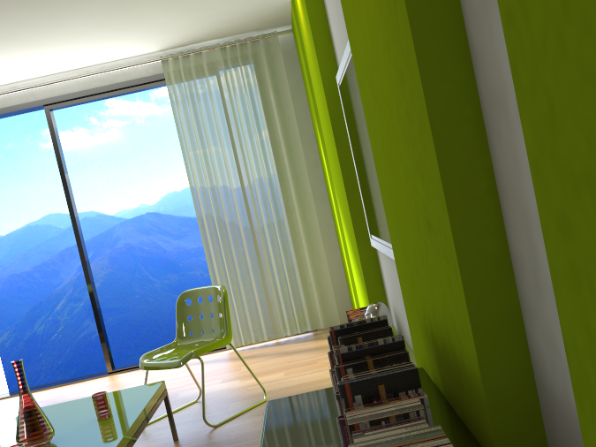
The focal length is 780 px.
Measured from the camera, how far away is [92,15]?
5222 millimetres

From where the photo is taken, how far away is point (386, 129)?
2126mm

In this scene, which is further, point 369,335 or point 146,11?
point 146,11

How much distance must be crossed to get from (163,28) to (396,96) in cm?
448

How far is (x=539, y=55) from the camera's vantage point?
813 millimetres

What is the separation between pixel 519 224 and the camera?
139 centimetres

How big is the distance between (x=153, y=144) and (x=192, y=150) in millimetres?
6517

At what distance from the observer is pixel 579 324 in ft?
2.82

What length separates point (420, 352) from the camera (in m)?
2.43

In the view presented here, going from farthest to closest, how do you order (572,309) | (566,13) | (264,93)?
1. (264,93)
2. (572,309)
3. (566,13)

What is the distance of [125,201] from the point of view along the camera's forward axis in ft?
42.7

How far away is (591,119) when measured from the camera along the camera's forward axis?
0.71 metres

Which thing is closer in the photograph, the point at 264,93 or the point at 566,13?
the point at 566,13

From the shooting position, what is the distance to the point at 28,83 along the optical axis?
22.5ft

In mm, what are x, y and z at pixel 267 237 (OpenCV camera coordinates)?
(-258, 120, 6767)

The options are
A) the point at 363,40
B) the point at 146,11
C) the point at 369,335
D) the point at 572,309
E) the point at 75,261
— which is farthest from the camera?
the point at 75,261

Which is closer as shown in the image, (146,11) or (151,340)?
(146,11)

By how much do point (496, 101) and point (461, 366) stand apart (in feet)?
2.05

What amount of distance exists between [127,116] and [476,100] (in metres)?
12.0

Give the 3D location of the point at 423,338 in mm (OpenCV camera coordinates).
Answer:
(369, 339, 2286)

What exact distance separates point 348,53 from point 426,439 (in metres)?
2.39

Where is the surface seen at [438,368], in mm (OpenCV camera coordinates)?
(380, 393, 2098)

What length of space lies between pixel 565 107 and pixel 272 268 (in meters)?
6.08
